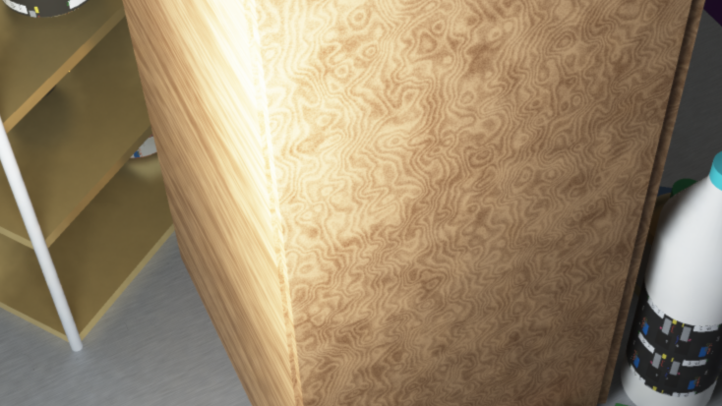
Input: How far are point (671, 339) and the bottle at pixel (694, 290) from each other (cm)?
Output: It's about 7.7 cm.
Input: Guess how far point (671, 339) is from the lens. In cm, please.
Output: Roughly 108.1 cm from the viewpoint.
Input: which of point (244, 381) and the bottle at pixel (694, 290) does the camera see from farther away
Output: The more distant is point (244, 381).
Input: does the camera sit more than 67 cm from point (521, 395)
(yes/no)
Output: Yes
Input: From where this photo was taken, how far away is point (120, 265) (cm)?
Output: It's about 128.9 cm away.
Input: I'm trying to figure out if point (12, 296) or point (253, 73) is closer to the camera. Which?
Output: That's point (253, 73).
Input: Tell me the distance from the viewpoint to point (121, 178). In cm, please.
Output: About 136.3 cm from the camera.
